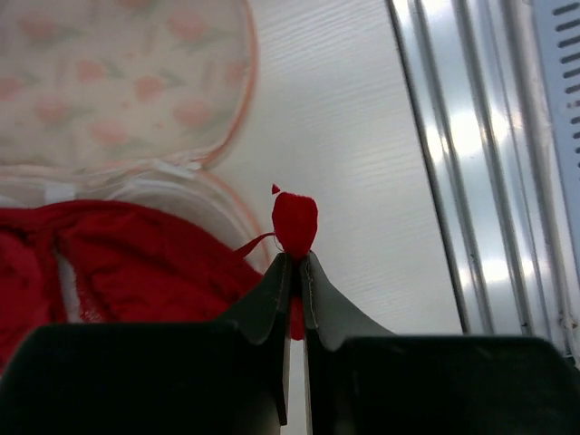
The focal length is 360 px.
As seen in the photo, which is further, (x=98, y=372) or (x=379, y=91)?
(x=379, y=91)

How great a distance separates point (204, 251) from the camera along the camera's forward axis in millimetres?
266

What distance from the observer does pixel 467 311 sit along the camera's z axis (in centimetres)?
29.5

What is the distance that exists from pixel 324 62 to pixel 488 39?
0.120m

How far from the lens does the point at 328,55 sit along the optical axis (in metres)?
0.266

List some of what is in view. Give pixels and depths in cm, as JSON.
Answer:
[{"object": "matt white tabletop", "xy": [362, 136], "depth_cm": 27.5}, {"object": "glossy metal rail", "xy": [488, 181], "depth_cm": 27.3}]

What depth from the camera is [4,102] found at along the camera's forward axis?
0.958 ft

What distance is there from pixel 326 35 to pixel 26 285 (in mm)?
301

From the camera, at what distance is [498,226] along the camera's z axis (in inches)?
10.97

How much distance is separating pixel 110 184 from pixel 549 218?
1.149ft

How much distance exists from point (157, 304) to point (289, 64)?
210mm

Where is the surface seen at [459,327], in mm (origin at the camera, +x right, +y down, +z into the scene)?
(141, 93, 299)

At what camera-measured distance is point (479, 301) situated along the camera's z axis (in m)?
0.292

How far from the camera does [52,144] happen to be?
0.290 meters

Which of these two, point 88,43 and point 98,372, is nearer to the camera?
point 98,372

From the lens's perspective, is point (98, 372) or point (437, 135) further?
point (437, 135)

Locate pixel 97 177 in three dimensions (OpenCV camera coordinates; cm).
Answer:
(-16.0, -3.3, 28.4)

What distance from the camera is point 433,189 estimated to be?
27.9 cm
